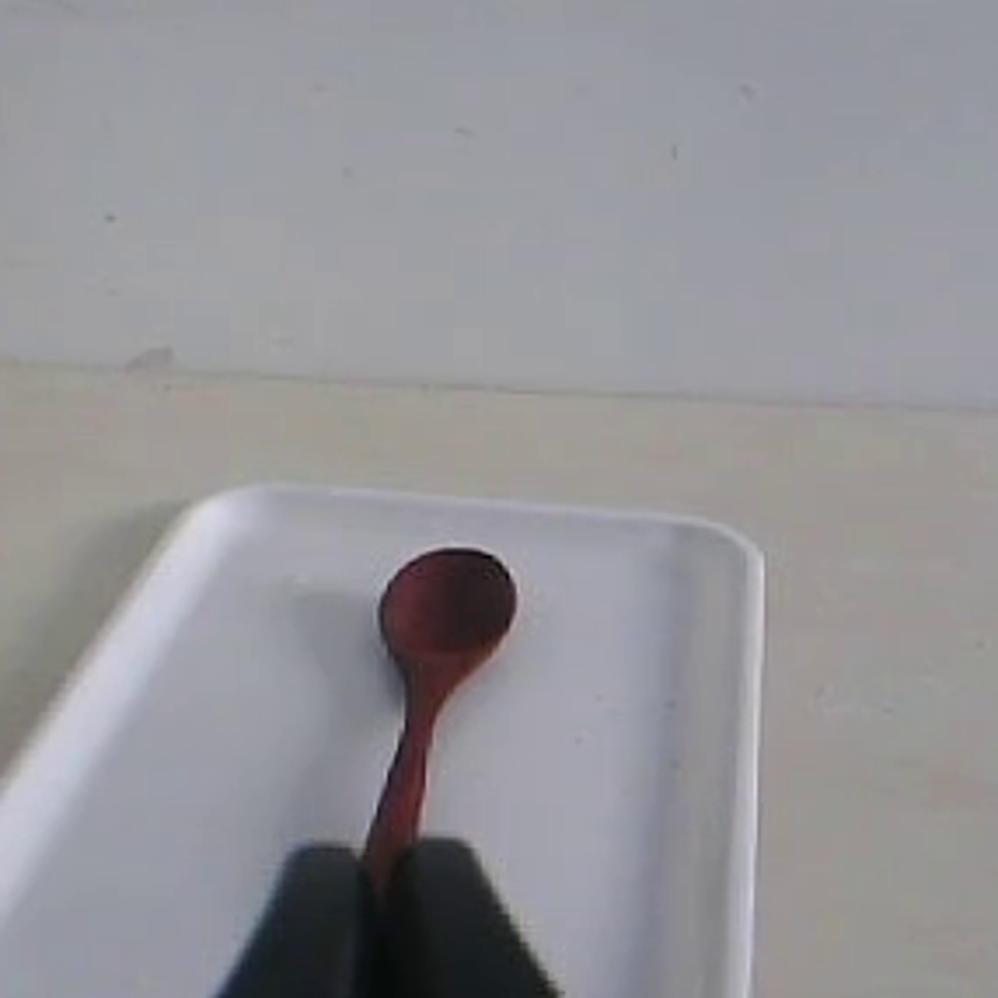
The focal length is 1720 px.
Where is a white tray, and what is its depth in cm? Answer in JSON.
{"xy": [225, 727], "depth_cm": 49.6}
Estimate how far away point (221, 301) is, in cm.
70.4
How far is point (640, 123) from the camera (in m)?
0.64
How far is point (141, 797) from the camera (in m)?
0.47
